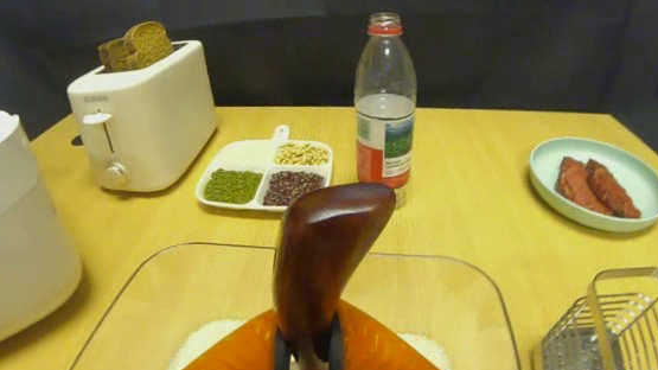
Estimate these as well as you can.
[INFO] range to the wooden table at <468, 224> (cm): 40.0
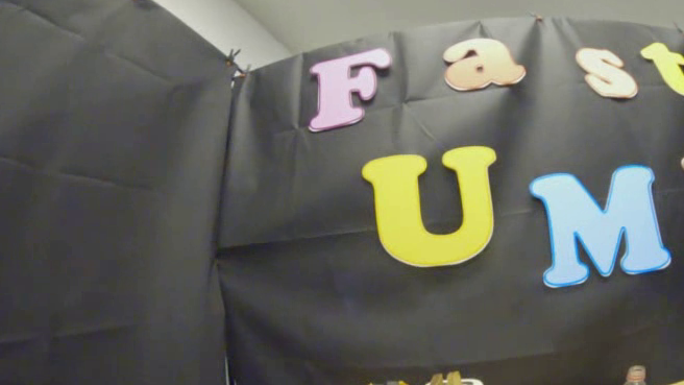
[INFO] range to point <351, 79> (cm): 113.5
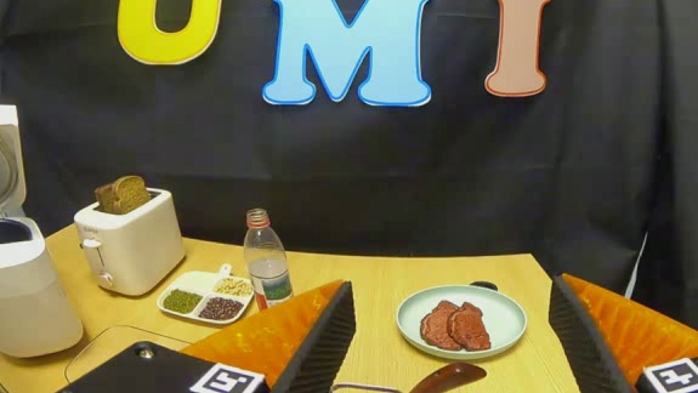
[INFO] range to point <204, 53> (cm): 80.3
